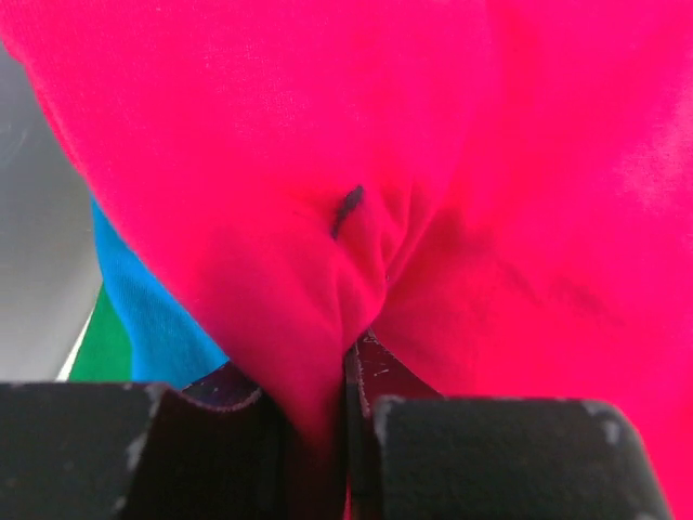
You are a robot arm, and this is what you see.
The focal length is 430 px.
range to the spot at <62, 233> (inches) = 7.4
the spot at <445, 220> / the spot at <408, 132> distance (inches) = 1.3
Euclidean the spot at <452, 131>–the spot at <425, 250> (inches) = 1.6
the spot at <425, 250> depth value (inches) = 5.8
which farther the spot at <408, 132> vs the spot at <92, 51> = spot at <408, 132>
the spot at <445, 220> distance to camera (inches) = 5.7
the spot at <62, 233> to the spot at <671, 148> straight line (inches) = 9.8
